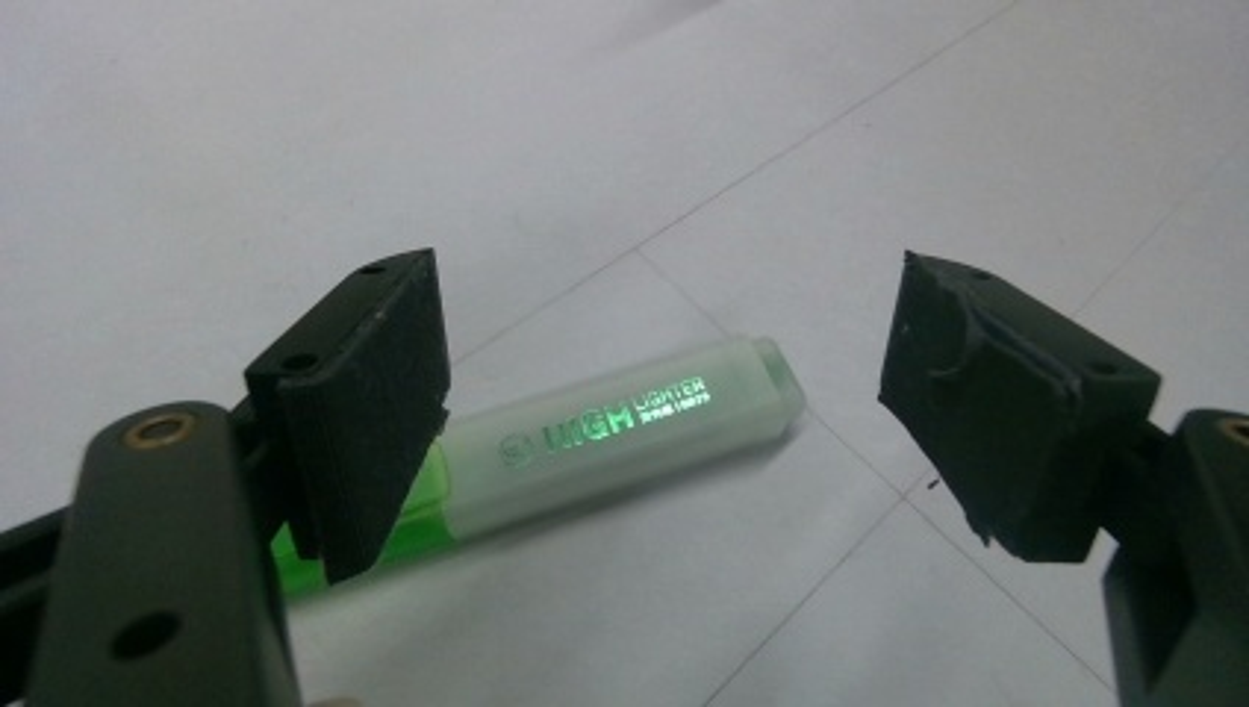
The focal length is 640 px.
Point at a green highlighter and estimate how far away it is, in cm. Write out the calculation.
Location: (620, 434)
Opposite edges: (563, 390), (598, 496)
Apparent size = √((598 - 563)² + (496 - 390)²) = 112 px
Actual size ≈ 2.4 cm
Depth = focal length × actual size / apparent size = 640 × 2.4 / 112 = 13.7 cm
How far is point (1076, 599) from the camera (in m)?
0.133
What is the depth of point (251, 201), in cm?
18.1
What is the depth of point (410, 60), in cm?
21.6
